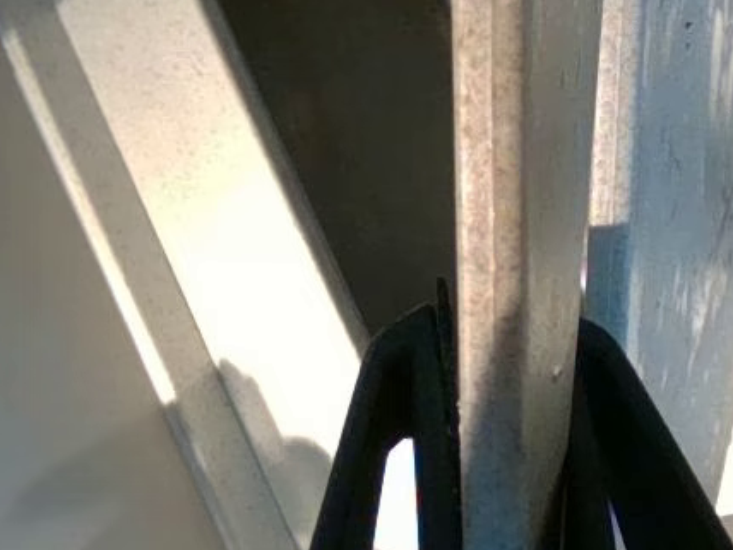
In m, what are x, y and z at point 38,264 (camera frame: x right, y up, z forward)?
(-0.233, 0.006, 0.793)

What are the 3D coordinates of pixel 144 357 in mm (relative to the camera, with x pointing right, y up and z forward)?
(-163, -61, 816)

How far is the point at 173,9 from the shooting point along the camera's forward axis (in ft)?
2.468

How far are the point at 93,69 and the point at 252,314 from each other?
0.730 feet

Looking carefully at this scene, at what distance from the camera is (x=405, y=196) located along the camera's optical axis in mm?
779

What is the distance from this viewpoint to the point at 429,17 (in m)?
0.849

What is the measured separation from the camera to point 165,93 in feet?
2.569

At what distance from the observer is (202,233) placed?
79.5 centimetres

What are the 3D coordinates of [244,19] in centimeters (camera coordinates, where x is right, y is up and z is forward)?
(-8.0, 16.5, 74.3)

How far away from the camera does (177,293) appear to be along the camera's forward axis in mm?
830

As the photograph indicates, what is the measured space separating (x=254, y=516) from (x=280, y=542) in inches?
1.09

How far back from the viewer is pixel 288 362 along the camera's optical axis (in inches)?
30.20

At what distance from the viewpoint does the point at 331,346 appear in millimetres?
732

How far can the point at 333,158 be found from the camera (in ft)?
2.467
